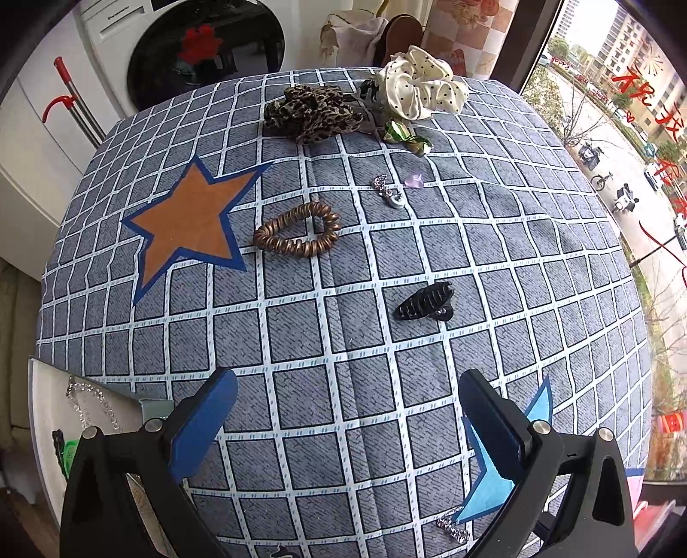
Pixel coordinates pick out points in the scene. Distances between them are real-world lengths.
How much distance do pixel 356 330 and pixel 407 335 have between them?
0.034 metres

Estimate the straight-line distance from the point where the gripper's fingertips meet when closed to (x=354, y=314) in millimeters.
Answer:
45

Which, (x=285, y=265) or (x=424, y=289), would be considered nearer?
(x=424, y=289)

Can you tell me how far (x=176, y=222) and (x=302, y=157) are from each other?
126 millimetres

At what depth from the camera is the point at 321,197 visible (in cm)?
19.7

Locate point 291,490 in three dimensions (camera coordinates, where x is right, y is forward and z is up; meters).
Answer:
(-0.035, 0.132, -0.126)

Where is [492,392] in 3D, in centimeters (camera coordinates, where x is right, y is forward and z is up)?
(5.1, 7.9, -3.5)

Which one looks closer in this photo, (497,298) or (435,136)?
(497,298)

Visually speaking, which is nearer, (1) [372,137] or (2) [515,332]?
(2) [515,332]

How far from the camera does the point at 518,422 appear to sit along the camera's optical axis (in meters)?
0.063

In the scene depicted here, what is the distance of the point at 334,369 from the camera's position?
159 millimetres

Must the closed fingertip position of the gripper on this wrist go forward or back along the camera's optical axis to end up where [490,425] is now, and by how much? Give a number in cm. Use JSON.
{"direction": "back", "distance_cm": 5.9}

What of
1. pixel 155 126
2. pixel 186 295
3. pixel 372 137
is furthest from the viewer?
pixel 155 126

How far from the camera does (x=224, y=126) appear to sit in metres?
0.235

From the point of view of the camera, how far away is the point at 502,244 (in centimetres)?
19.4

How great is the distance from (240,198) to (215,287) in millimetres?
80

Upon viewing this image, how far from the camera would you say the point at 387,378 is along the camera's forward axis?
6.20 inches

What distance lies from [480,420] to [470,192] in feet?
0.657

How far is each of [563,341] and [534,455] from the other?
7.06 inches

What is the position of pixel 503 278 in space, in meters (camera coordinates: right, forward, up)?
(0.126, 0.185, 0.012)

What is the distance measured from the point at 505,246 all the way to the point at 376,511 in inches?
8.87

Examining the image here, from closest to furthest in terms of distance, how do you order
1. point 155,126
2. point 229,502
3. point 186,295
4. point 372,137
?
point 229,502
point 186,295
point 372,137
point 155,126

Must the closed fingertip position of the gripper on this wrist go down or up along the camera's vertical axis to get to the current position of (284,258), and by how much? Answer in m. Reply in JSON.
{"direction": "up", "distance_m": 0.060}

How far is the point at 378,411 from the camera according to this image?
0.496ft

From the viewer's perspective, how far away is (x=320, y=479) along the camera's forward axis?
0.445 ft

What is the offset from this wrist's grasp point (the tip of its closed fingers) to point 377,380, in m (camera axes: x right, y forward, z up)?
(0.019, 0.026, -0.019)

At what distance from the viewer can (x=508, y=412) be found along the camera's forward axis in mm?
68
